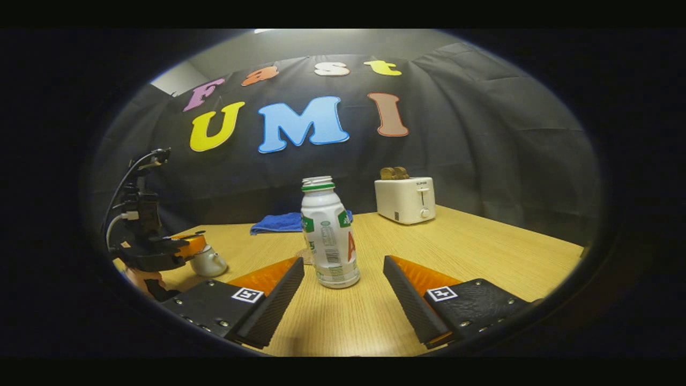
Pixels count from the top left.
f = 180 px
width of the bottle @ (327, 229) (centimetres)	5.5
